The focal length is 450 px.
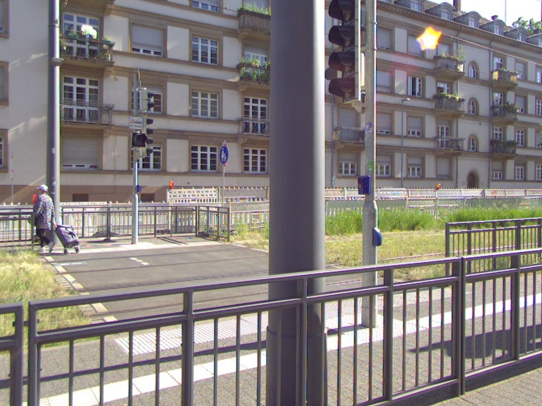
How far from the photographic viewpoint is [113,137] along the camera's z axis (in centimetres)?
2385

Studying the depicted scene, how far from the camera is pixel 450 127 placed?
39900 mm

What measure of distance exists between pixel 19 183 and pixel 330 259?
1822cm

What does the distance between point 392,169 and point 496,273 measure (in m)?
28.8

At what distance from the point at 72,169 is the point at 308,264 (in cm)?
1795

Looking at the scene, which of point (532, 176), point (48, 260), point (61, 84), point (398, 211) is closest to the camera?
point (48, 260)

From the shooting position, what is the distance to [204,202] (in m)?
13.9

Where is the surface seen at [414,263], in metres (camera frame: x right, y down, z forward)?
(2.76, 1.13, 8.99)

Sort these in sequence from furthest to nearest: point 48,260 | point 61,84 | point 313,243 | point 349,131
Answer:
point 349,131
point 61,84
point 313,243
point 48,260

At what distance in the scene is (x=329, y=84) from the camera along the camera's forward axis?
191 inches

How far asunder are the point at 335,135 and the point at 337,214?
58.1 ft

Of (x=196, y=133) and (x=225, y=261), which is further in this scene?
(x=196, y=133)

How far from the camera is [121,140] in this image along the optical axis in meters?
24.1

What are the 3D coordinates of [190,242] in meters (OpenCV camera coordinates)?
(-2.13, 1.00, 11.81)

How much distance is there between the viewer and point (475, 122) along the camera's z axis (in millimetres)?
41719

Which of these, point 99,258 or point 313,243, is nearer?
point 99,258

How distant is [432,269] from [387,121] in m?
29.8

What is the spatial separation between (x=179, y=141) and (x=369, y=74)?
22.1 meters

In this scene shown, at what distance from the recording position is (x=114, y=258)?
30.2 ft

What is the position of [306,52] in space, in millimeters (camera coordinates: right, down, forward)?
(204, -850, 2634)

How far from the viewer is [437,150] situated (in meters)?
38.1

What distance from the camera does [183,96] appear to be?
26.0 metres

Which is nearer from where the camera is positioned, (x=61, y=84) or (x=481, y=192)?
(x=61, y=84)
